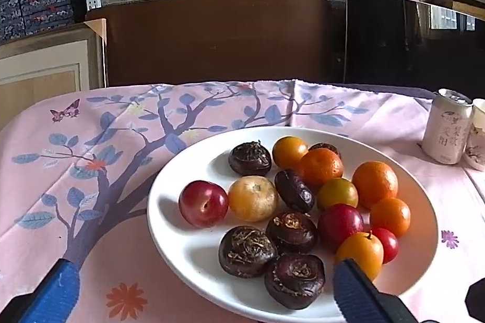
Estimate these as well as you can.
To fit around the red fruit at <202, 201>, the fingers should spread 0.040 metres.
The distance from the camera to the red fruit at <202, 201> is 0.256 metres.
